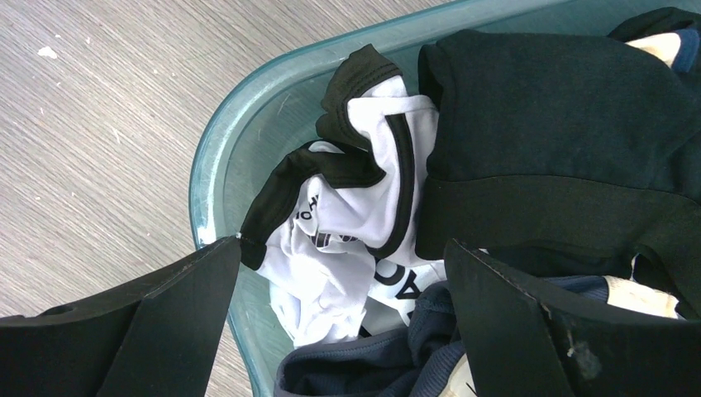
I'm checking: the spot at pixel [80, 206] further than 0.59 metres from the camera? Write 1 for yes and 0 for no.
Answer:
0
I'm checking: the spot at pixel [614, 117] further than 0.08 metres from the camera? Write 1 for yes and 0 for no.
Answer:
1
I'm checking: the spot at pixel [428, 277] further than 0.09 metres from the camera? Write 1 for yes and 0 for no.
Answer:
1
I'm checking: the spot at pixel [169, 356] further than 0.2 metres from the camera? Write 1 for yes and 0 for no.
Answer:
0
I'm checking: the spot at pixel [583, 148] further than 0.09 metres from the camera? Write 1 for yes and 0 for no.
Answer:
1
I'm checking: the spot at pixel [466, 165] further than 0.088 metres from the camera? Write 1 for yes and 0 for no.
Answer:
1
